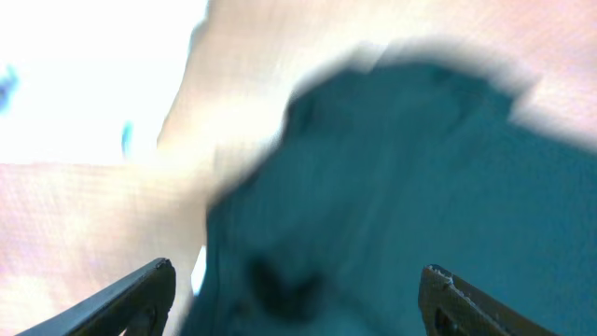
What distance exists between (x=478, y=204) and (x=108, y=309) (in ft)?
0.984

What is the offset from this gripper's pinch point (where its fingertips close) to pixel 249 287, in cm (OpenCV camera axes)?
(-4.1, 6.6, 16.0)

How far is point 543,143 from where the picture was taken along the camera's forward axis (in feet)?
0.963

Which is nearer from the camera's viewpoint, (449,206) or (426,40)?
(449,206)

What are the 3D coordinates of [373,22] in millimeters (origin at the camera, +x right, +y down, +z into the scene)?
(73, -144, 298)

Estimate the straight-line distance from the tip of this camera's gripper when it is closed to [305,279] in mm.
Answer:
176

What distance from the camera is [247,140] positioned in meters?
0.273

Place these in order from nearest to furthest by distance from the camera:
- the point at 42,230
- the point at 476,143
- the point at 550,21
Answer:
1. the point at 42,230
2. the point at 476,143
3. the point at 550,21

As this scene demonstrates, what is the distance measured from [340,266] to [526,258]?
0.174m

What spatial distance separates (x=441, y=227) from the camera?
0.901 feet

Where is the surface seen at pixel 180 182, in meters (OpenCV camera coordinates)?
(-0.103, 0.012, 0.263)

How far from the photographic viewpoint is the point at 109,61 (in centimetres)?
27.3

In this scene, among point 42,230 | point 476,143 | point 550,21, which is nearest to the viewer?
point 42,230

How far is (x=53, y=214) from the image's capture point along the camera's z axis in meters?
0.252

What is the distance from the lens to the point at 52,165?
258 millimetres

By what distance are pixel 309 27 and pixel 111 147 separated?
21.2 cm

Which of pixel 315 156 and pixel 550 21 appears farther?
pixel 550 21

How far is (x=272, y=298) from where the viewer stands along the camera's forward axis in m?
0.256

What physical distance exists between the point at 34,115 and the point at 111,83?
70 mm

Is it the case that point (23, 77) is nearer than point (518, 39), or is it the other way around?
point (23, 77)

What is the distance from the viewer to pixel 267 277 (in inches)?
10.15

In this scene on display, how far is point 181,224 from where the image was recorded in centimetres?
25.9

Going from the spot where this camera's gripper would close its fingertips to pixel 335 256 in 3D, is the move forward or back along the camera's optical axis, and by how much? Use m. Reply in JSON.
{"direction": "forward", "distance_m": 0.169}

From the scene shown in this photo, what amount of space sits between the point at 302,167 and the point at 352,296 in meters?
0.120

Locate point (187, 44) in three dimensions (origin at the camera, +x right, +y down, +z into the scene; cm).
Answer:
(-10.4, -11.6, 28.0)

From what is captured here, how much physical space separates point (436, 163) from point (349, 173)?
8.3cm

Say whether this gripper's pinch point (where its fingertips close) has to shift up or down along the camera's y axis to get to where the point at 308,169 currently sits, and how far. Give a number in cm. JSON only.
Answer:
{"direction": "up", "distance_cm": 3.3}
